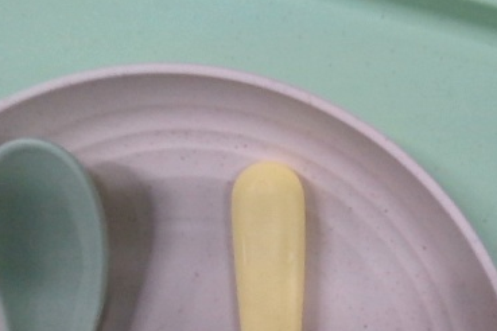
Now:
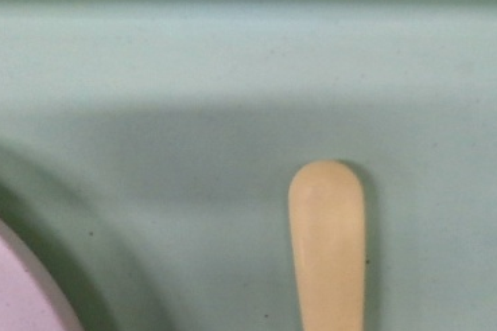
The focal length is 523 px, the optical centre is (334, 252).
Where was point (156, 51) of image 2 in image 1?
out of view
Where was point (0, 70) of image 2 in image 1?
[442, 85]
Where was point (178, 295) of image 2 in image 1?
out of view
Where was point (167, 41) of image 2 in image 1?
out of view
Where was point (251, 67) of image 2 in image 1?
out of view
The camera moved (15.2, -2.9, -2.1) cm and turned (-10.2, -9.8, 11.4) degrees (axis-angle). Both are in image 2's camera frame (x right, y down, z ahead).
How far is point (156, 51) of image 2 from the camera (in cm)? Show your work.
In image 1: out of view, so can't triangulate
Depth by eye: about 15.4 cm
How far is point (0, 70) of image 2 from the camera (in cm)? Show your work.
In image 1: (442, 85)
Lens distortion: small
With the camera's turn undone = (442, 85) rotated by (10.2, 9.8, -11.4) degrees = (502, -67)
Parallax in x = 502 - 0 = 502 px
Pixels from centre = 502 - 334 = 168 px
Depth = (focal length * move right - pixels from centre * move ahead) / parallax = (523 * 15.2 - 168 * (-2.1)) / 502 = (7949.6 - (-352.8)) / 502 = 8302.4 / 502 = 16.5 cm
